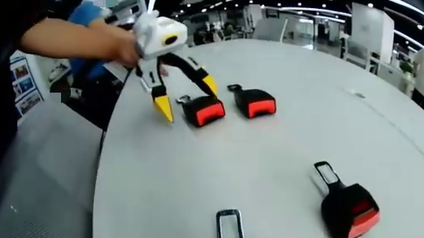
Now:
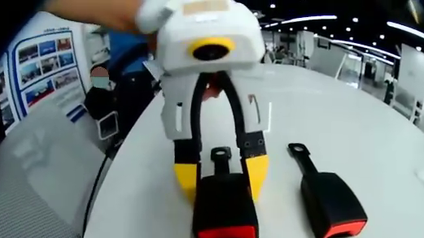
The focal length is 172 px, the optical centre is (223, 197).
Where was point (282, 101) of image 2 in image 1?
[226, 66]
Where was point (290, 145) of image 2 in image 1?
[229, 87]
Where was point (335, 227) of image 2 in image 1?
[255, 105]
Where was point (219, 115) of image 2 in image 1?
[179, 85]
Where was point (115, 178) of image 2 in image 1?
[113, 136]
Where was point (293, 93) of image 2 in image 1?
[236, 59]
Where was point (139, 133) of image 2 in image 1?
[122, 111]
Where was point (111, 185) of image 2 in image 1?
[112, 140]
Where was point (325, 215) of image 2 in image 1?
[248, 103]
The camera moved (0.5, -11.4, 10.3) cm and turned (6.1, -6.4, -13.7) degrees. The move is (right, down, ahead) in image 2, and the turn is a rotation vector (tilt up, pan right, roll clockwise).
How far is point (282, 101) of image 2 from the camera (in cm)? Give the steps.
Same point in image 1: (226, 66)
Lens distortion: too large to triangulate
Estimated depth ~ 38.0 cm
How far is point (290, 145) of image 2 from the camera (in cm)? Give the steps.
Same point in image 1: (229, 87)
Lens distortion: too large to triangulate
Estimated depth ~ 23.0 cm
